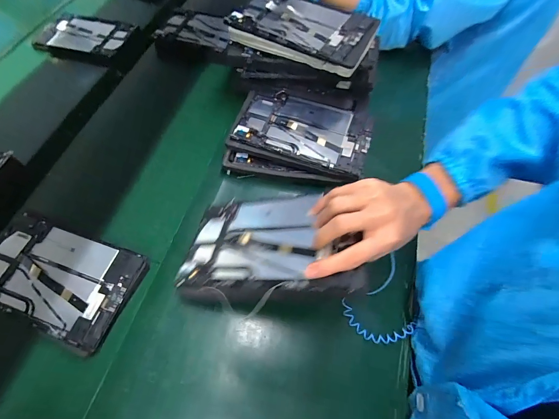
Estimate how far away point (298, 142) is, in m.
0.51
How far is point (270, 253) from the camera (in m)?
0.36
